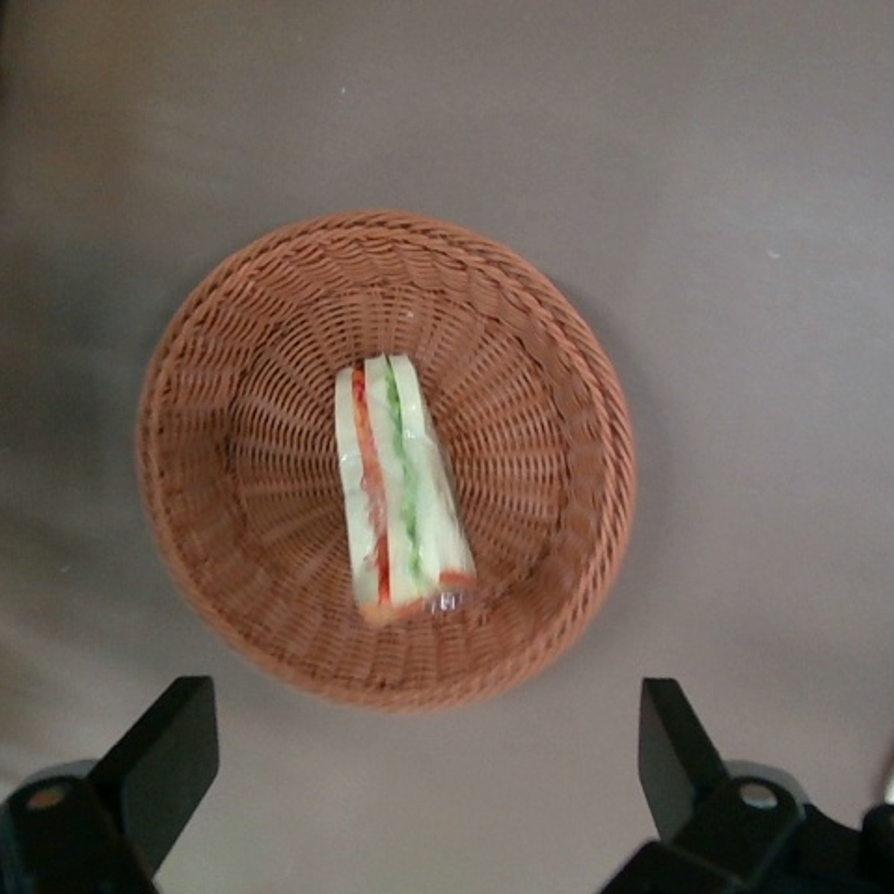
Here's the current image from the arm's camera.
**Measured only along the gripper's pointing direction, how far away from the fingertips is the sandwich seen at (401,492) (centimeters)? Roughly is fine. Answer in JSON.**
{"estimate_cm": 21}

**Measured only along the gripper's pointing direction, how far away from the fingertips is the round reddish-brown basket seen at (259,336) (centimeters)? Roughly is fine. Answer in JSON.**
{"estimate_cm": 30}

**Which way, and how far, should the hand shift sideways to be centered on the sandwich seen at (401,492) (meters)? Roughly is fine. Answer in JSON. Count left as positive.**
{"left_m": 0.03}

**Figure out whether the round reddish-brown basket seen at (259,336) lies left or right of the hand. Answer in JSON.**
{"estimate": "left"}

